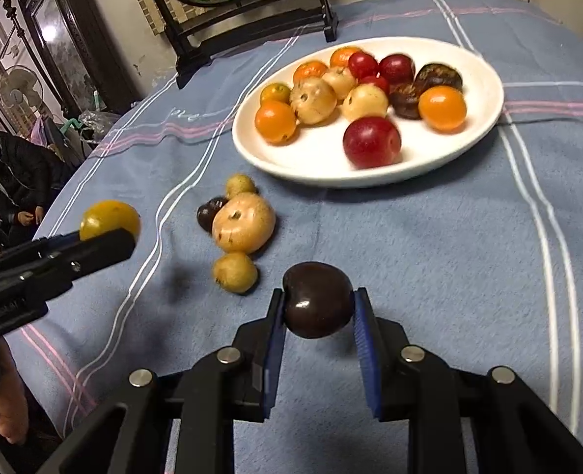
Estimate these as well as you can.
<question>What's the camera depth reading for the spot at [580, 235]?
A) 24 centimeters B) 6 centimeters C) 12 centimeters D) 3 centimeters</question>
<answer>C</answer>
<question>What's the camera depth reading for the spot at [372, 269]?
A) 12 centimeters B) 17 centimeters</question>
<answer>B</answer>
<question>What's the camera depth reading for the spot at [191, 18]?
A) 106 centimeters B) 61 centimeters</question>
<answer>A</answer>
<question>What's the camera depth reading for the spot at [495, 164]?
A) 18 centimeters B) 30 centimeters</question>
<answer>A</answer>
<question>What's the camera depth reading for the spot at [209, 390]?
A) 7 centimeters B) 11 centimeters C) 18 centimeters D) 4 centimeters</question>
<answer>A</answer>
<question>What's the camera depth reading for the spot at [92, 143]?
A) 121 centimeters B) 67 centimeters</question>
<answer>A</answer>
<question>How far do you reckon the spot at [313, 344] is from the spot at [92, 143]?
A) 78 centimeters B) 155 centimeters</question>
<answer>B</answer>
